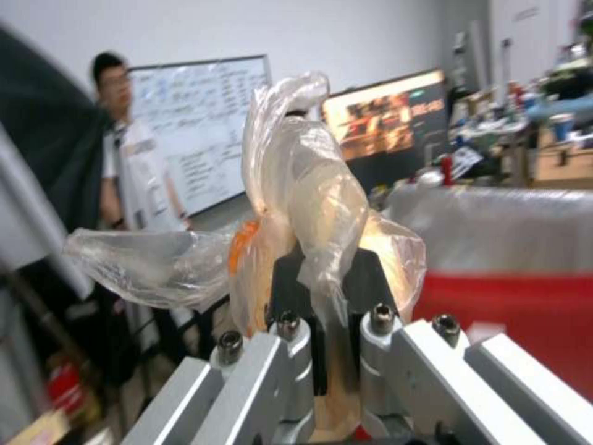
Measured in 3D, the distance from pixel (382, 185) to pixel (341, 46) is 2.68 m.
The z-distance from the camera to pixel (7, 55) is 0.82 m.
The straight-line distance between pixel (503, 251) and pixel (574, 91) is 2.34 m.
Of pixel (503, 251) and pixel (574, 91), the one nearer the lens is pixel (503, 251).
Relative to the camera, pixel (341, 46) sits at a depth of 3.68 m.
